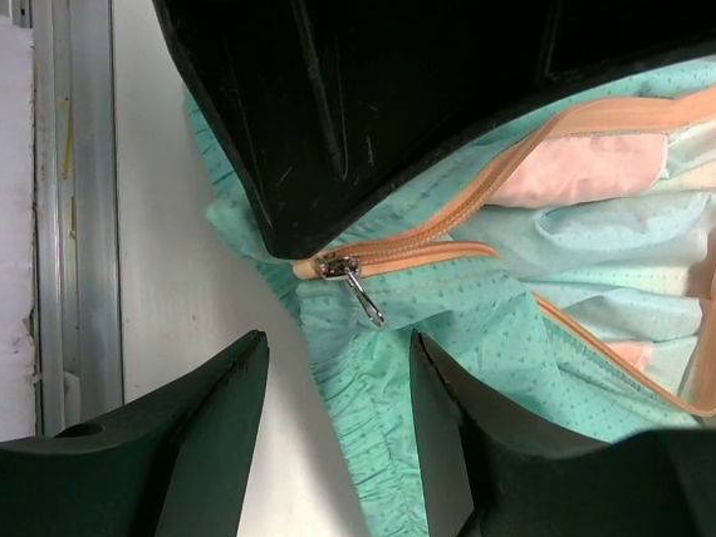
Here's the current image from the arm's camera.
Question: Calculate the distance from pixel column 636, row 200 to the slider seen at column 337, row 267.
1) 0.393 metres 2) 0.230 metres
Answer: 2) 0.230 metres

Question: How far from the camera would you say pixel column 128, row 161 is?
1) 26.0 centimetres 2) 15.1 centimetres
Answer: 1) 26.0 centimetres

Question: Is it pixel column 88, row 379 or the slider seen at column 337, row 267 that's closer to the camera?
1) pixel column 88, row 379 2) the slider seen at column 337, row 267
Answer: 2) the slider seen at column 337, row 267

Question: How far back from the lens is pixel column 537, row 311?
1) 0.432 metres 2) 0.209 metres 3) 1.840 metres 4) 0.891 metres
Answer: 2) 0.209 metres

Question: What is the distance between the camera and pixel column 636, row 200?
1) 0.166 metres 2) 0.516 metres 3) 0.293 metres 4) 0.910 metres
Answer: 3) 0.293 metres

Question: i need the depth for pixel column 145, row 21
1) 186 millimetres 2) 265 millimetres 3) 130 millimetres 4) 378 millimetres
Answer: 2) 265 millimetres

